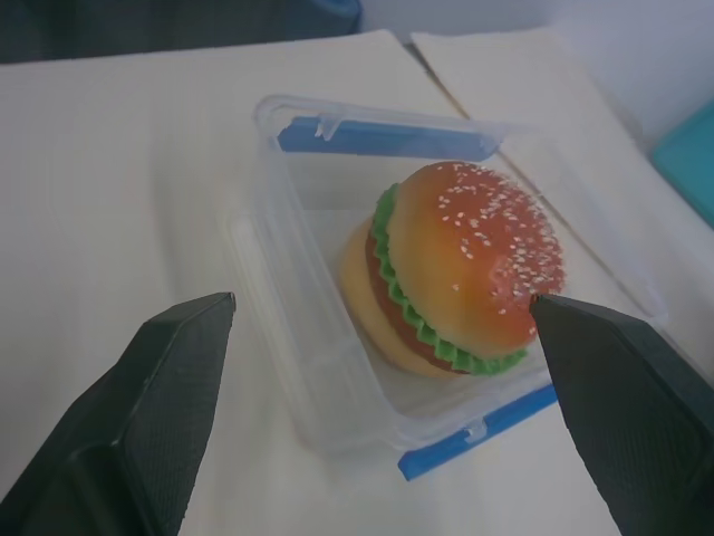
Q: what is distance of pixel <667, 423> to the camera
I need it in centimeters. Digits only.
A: 6.1
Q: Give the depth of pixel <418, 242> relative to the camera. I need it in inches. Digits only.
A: 6.8
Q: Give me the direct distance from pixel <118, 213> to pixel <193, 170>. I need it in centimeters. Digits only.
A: 3.7
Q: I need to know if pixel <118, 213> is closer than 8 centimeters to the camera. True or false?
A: False.
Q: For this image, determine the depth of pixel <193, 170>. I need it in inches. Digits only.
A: 7.4
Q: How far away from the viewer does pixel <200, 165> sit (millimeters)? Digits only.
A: 189
